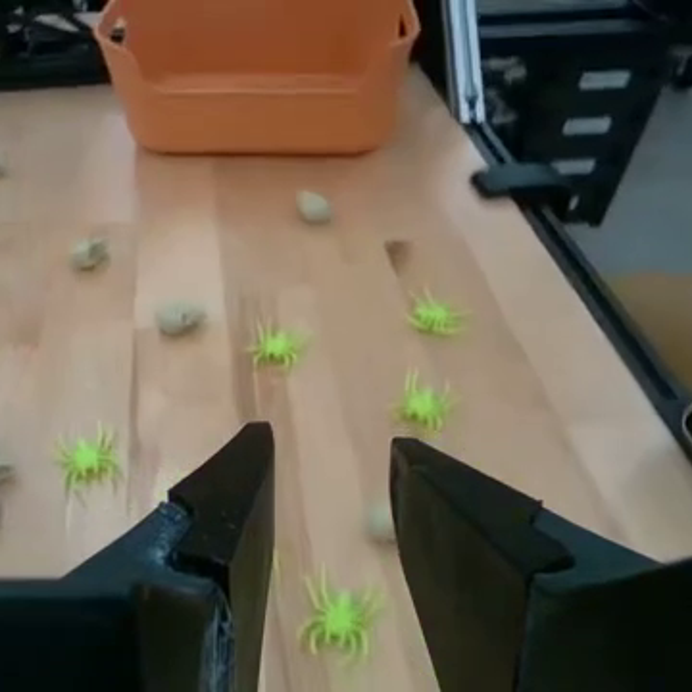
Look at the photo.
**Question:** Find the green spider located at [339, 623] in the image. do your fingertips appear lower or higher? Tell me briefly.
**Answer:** The fingertips are higher in the image.

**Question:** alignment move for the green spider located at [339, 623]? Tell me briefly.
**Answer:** It needs 13 mm right and 103 mm down.

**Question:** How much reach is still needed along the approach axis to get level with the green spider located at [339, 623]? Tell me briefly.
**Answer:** Around 70 mm to go.

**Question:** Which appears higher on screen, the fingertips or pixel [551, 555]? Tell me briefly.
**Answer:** In the photo, the fingertips appear higher than pixel [551, 555].

